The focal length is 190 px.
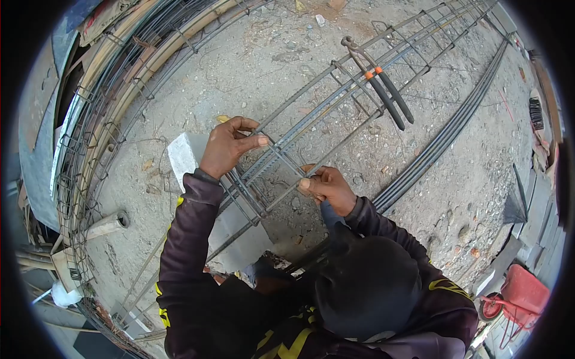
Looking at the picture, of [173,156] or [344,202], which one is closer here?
[344,202]

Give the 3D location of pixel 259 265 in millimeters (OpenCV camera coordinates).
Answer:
(-100, 262, 548)

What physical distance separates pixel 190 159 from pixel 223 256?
0.768ft

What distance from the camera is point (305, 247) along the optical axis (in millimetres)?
587

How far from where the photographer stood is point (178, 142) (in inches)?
14.09

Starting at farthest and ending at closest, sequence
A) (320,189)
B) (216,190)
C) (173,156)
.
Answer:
1. (173,156)
2. (320,189)
3. (216,190)

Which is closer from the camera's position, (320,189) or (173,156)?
(320,189)

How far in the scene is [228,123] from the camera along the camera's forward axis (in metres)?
0.298

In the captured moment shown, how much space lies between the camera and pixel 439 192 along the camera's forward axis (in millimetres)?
523

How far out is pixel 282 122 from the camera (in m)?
0.525

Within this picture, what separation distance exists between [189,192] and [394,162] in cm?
57.1

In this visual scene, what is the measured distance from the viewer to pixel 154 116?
0.535 m

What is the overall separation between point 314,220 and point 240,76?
52.5 cm

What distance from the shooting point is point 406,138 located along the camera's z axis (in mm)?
510

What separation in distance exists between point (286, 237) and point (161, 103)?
0.682 metres

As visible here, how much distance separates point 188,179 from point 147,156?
0.509 m

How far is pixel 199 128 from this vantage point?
0.534 meters

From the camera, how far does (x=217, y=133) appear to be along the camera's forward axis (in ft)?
0.929

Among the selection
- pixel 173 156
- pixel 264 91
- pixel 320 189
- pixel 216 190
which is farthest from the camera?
pixel 264 91

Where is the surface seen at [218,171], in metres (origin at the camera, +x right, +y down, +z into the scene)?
(-0.117, -0.021, 0.284)

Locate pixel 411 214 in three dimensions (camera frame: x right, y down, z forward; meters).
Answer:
(0.432, 0.107, 0.545)

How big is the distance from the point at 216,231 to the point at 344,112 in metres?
0.479

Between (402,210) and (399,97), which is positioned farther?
(402,210)
